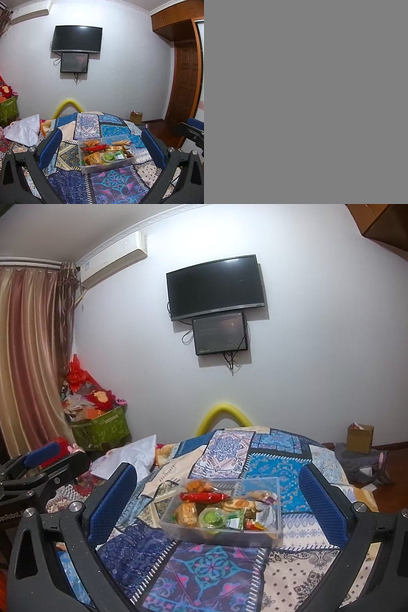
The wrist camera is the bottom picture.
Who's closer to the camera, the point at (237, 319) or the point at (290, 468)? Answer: Comparing how far the point at (237, 319) and the point at (290, 468) are from the camera, the nearer is the point at (290, 468).
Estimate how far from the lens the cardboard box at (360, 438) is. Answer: The cardboard box at (360, 438) has a depth from the camera of 1007mm.
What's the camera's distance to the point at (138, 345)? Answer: Along the camera's viewing axis, the point at (138, 345) is 1638mm out.
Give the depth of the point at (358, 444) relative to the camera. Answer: The scene depth at the point at (358, 444) is 1023mm.
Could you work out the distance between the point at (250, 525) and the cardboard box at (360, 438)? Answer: The actual distance between the point at (250, 525) and the cardboard box at (360, 438) is close to 1205mm.
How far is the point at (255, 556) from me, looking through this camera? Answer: The estimated depth of the point at (255, 556) from the camera is 293mm.
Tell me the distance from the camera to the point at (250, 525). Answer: The point at (250, 525) appears at a camera distance of 321mm.
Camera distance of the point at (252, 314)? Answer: The point at (252, 314) sits 1292mm from the camera.
